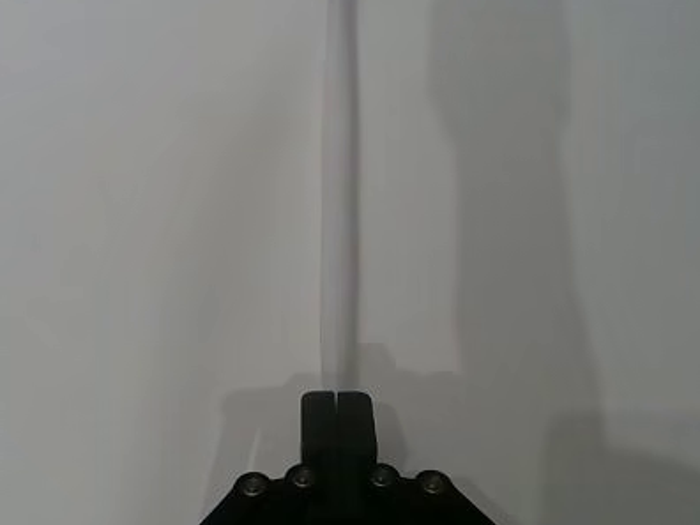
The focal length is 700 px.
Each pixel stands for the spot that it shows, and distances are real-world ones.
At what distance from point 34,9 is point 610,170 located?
0.221m

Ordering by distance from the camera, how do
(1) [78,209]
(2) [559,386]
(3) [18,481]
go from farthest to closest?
1. (1) [78,209]
2. (2) [559,386]
3. (3) [18,481]

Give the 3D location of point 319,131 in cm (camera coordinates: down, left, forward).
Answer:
(-4.5, 1.1, 23.7)

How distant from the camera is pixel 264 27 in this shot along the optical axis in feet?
0.866

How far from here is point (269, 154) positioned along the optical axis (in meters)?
0.230

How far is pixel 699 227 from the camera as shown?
224mm

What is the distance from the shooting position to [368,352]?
0.634 ft

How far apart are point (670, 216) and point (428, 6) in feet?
0.402

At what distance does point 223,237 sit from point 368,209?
4.6cm

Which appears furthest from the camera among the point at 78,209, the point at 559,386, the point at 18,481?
the point at 78,209

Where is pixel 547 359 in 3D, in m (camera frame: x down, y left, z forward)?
(0.027, -0.054, 0.195)

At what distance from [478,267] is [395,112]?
0.067 m

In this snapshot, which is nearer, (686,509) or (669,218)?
(686,509)

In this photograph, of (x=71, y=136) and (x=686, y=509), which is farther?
(x=71, y=136)

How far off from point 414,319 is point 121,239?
0.091m

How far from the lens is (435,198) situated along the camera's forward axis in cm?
22.4

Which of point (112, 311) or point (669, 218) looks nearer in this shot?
point (112, 311)

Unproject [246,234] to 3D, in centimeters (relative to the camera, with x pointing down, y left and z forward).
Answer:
(-0.9, 3.2, 21.2)

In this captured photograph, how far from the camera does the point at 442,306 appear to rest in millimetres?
203

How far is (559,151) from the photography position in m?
0.239

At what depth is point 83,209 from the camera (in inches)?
8.42

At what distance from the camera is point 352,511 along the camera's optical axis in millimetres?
153

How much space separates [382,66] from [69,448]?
0.168 meters
